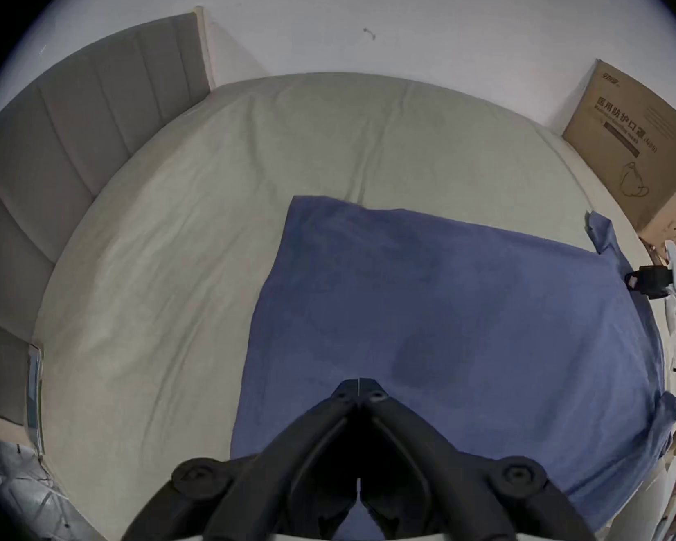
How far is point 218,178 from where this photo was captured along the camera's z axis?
0.27 meters

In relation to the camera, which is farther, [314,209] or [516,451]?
[314,209]

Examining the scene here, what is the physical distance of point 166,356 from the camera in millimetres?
150

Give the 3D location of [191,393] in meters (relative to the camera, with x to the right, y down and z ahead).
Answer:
(-0.112, 0.089, 0.136)

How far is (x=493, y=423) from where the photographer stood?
12.1cm

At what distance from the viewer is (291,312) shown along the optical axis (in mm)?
171

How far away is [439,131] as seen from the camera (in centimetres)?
35.4

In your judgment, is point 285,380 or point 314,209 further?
point 314,209

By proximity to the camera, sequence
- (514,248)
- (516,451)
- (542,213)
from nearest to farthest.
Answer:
(516,451)
(514,248)
(542,213)

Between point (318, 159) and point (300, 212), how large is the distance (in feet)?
0.33

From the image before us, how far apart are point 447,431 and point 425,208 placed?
210 mm

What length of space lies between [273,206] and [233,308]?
0.11 metres

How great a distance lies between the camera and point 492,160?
313 mm

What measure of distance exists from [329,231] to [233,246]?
91mm

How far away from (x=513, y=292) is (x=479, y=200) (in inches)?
5.06

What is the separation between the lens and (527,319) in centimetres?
16.5

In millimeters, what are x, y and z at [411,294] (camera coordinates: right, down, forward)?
(58, 19, 178)

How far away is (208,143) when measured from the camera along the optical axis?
32.9 centimetres

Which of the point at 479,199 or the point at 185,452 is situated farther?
the point at 479,199

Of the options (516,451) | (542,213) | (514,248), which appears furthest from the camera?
(542,213)

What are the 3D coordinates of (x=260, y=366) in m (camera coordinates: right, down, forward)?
(-0.056, 0.067, 0.150)

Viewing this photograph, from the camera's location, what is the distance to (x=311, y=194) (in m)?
0.24

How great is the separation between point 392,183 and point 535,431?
0.29m
